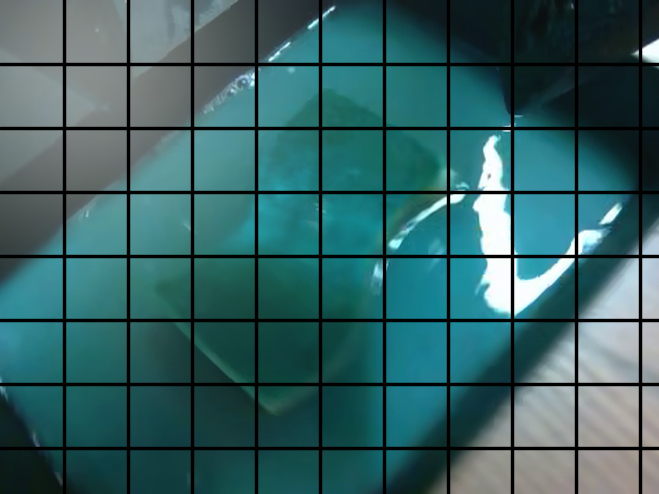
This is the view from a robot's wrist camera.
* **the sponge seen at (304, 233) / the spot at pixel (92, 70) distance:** 106 millimeters
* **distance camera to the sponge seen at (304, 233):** 176 millimeters
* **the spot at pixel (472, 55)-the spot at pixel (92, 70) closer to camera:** The spot at pixel (92, 70)
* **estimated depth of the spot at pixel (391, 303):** 182 millimeters
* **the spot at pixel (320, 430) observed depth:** 166 millimeters
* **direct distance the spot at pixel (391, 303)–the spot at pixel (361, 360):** 26 millimeters
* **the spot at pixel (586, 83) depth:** 193 millimeters
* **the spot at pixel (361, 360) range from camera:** 174 millimeters
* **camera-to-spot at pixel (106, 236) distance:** 200 millimeters
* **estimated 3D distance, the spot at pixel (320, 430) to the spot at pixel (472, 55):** 189 millimeters
